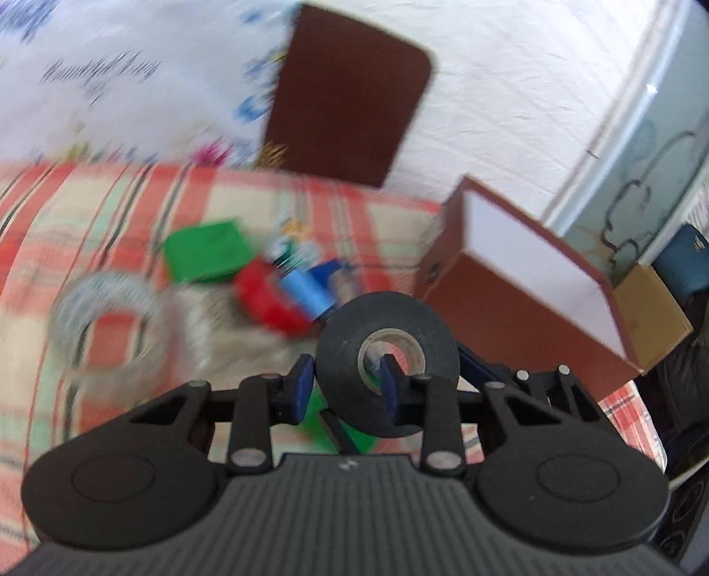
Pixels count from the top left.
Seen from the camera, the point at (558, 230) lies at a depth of 683 millimeters.
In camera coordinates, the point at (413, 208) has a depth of 458 millimeters.
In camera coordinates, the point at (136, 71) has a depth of 258 millimeters.
